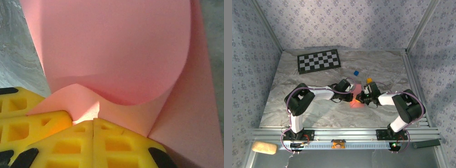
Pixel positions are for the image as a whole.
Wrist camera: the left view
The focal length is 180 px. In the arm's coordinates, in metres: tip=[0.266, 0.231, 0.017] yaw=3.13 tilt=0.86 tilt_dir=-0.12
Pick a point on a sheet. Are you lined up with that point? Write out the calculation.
Sheet: pixel (113, 19)
Spot straight below the gripper: (96, 126)
Gap right in the picture ~ 0.011 m
Gap up in the picture ~ 0.056 m
Picture right, in the arm's axes = (cos(yaw), sin(yaw)) = (cos(3.13), sin(3.13)) = (-1.000, 0.012)
Picture up, in the arm's axes = (-sin(yaw), cos(yaw)) = (-0.012, -1.000)
Move = gap right * picture right + gap up * picture up = 0.011 * (-1.000, 0.012) + 0.056 * (-0.012, -1.000) = (-0.012, -0.056) m
New position = tip + move = (0.266, 0.231) + (-0.012, -0.056) = (0.254, 0.175) m
Distance to move = sqrt((-0.012)**2 + (-0.056)**2) = 0.057 m
Lined up (within 0.02 m)? 0.057 >= 0.02, so no
